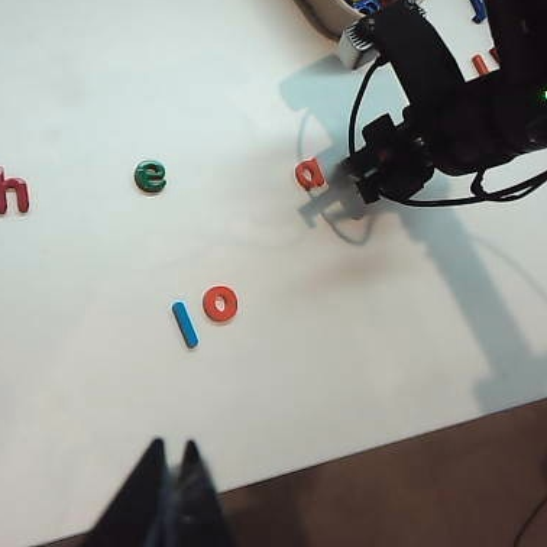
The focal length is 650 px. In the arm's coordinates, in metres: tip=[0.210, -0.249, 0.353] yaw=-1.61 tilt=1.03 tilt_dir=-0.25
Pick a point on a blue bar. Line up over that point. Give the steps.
Blue bar: at (184, 321)
Going straight down, the gripper lands at: (16, 521)
Gap right in the image ≈ 0.086 m
Gap up in the image ≈ 0.122 m
Image right, in the arm's axes = (cos(yaw), sin(yaw)) = (cos(-1.61), sin(-1.61)) = (-0.039, -0.999)
Image up, in the arm's axes = (-sin(yaw), cos(yaw)) = (0.999, -0.039)
Move = gap right · image right + gap up · image up = 0.086 · (-0.039, -0.999) + 0.122 · (0.999, -0.039) = (0.119, -0.091) m
Goal = tip + move = (0.210, -0.249) + (0.119, -0.091) = (0.329, -0.340) m
Length of the move = √(0.119² + (-0.091)²) = 0.150 m
Already lined up (within 0.02 m)? 0.150 ≥ 0.02, so no
